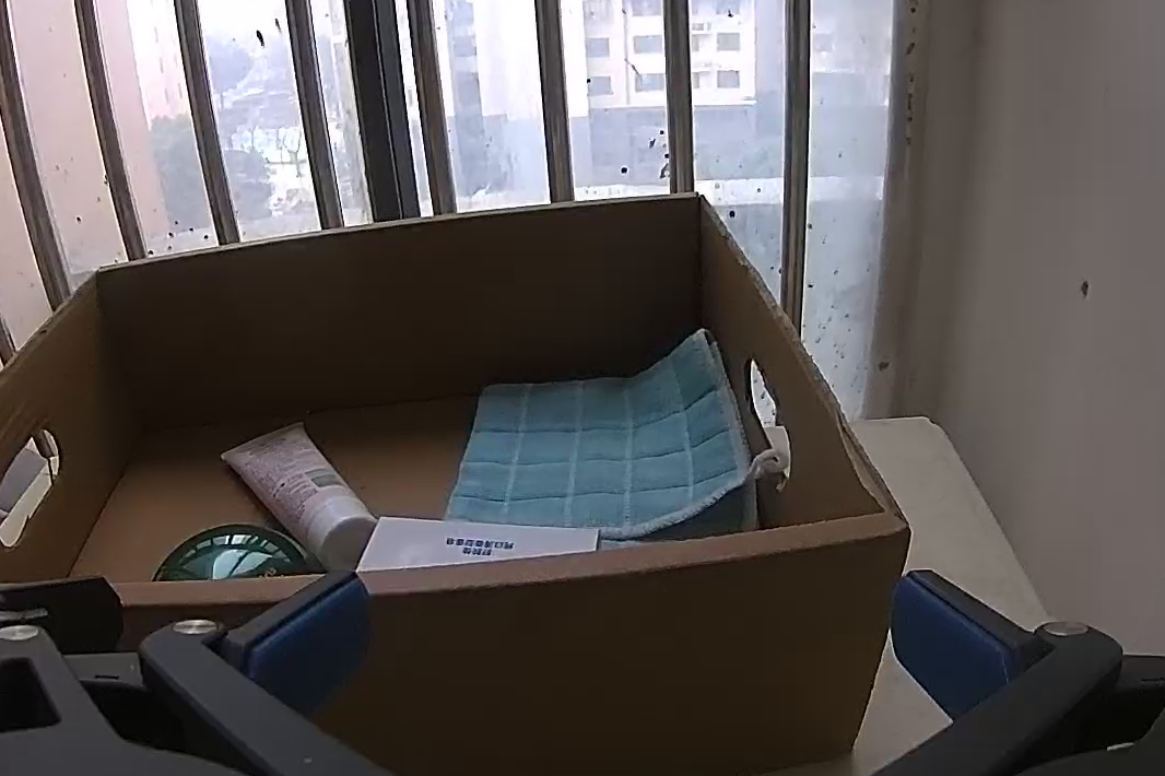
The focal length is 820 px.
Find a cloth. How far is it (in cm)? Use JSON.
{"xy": [630, 458], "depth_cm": 39.8}
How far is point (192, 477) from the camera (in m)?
0.42
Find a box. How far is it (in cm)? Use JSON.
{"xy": [660, 666], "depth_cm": 21.3}
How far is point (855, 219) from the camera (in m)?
0.84
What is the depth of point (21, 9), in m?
0.59
